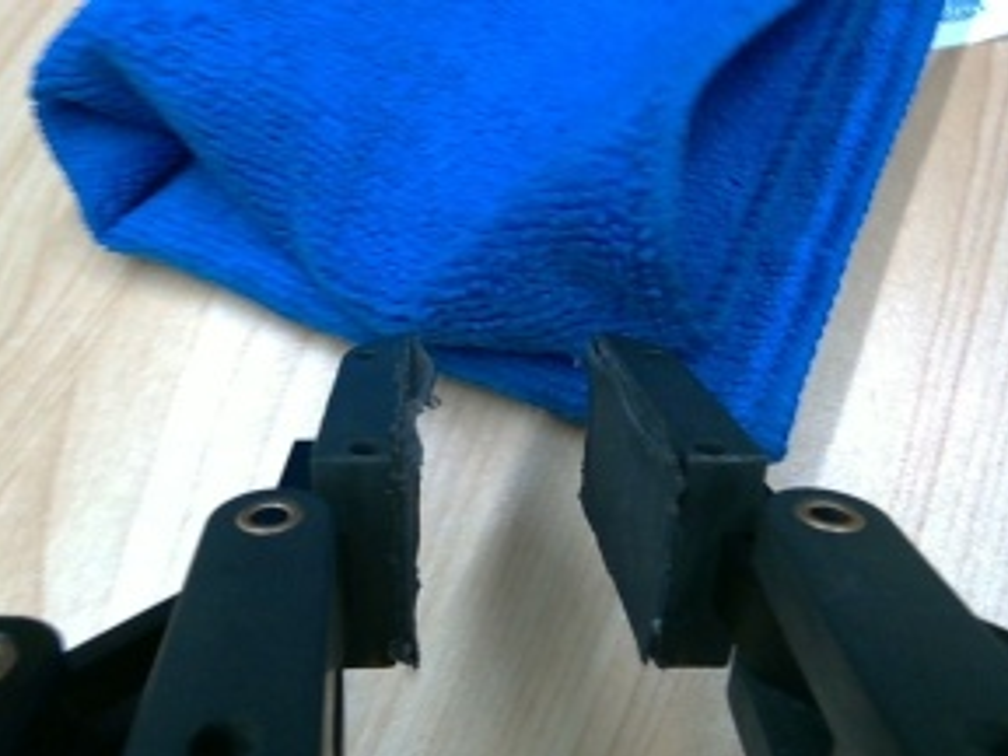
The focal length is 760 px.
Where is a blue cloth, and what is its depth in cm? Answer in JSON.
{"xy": [628, 148], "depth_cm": 9.9}
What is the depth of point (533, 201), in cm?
10.2
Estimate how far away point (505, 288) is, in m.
0.107
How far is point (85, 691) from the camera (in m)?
0.065
